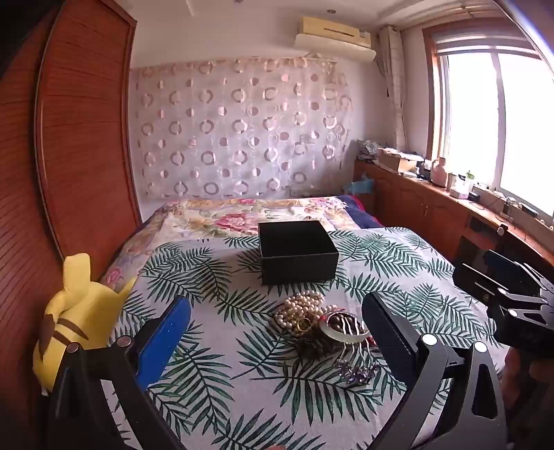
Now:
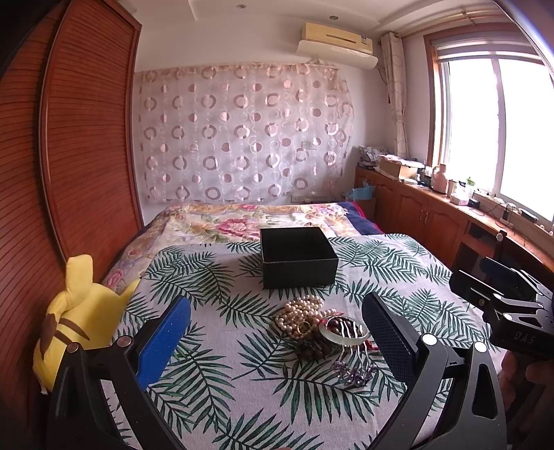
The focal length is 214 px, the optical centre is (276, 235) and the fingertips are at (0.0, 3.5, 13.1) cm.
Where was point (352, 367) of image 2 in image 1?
[354, 365]
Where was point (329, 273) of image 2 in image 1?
[329, 268]
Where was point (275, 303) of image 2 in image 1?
[275, 299]
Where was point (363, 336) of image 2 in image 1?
[365, 333]
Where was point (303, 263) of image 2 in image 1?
[303, 256]
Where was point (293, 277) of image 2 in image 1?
[293, 272]
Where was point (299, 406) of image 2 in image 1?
[300, 406]
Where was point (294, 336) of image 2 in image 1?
[294, 333]
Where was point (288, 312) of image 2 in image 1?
[288, 308]
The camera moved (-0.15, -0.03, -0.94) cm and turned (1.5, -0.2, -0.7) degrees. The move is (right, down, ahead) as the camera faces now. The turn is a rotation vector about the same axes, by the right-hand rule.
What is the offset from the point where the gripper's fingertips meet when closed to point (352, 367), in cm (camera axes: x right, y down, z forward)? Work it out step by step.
Match in image 1: (354, 365)
Lens distortion: too large to triangulate
Depth by eye ≈ 21.8 cm
Right of the camera ≈ 9.6 cm
Down from the camera ≈ 16.6 cm
From the fingertips = (right, down, depth) − fingertips = (9.6, 16.6, 21.8) − (0.0, 3.5, 13.1) = (9.6, 13.1, 8.7) cm
Between the fingers? no
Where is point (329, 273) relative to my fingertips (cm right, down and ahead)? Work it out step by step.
Match in image 1: (329, 268)
Lens distortion: small
Corrected for the turn = (329, 268) rotated by (-1.5, 0.2, 0.7) degrees = (330, 274)
Disparity in x = 330 − 329 = 1 px, too small to triangulate
Depth by eye ≈ 35.3 cm
Right of the camera ≈ 9.1 cm
Down from the camera ≈ 6.5 cm
From the fingertips = (right, down, depth) − fingertips = (9.1, 6.5, 35.3) − (0.0, 3.5, 13.1) = (9.1, 3.0, 22.2) cm
Between the fingers? no
